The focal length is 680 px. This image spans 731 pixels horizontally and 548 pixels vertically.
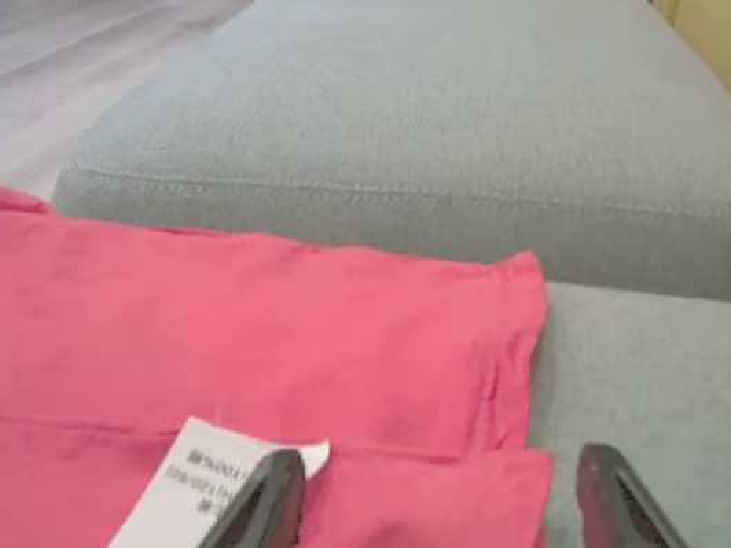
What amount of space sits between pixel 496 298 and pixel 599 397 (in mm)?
58

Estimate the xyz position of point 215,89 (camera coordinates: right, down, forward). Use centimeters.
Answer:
(-11.0, -13.3, 55.4)

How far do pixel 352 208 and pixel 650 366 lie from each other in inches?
10.50

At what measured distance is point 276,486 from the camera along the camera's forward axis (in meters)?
0.096

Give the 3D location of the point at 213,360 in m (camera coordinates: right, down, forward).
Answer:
(-0.047, 0.027, 0.217)

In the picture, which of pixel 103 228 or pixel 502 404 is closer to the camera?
pixel 502 404

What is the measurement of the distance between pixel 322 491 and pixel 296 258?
5.87 inches

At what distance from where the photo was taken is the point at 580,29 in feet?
2.345

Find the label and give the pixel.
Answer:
(198, 503)

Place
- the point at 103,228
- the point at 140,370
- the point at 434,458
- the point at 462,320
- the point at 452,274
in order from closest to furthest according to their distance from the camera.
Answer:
the point at 434,458, the point at 140,370, the point at 462,320, the point at 452,274, the point at 103,228

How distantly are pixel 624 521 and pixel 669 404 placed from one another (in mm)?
136

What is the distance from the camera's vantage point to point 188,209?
0.475 m

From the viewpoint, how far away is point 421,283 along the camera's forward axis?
270 mm

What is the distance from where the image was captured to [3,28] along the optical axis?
2387 millimetres

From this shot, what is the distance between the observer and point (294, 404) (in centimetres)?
19.5

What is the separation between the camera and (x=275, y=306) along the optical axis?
0.252m

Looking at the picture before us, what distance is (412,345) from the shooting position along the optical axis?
223mm

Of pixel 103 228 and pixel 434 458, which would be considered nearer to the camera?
pixel 434 458
